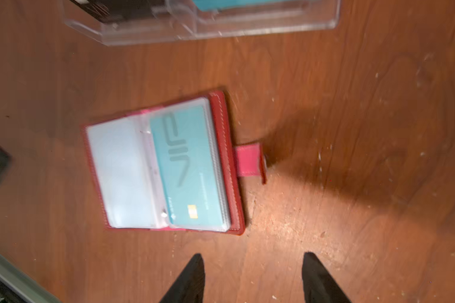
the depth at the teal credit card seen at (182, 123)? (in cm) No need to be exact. 15
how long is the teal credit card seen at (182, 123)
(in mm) 94
